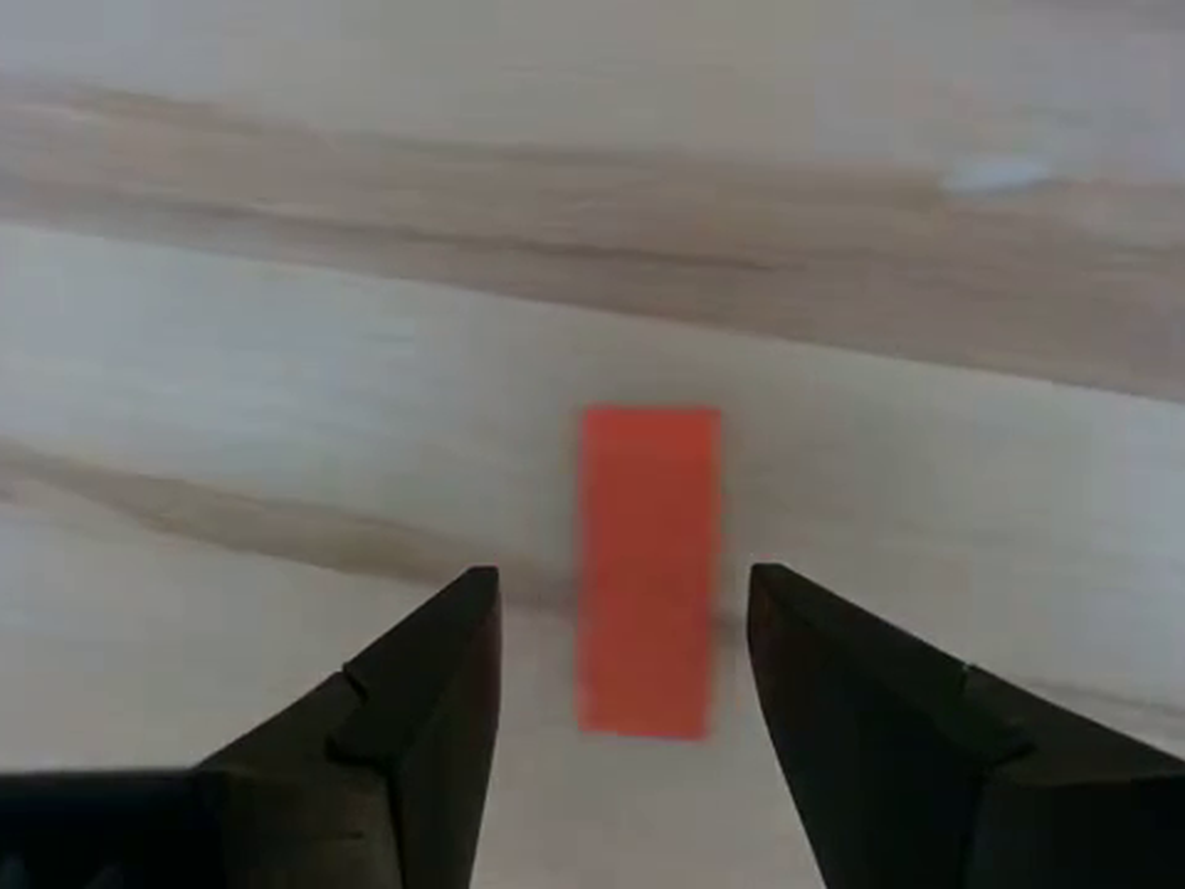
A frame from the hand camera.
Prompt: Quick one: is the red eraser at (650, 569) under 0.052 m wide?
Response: Yep

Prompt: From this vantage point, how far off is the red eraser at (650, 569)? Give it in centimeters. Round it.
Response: Approximately 13 cm

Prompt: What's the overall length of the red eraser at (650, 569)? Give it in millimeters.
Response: Approximately 54 mm

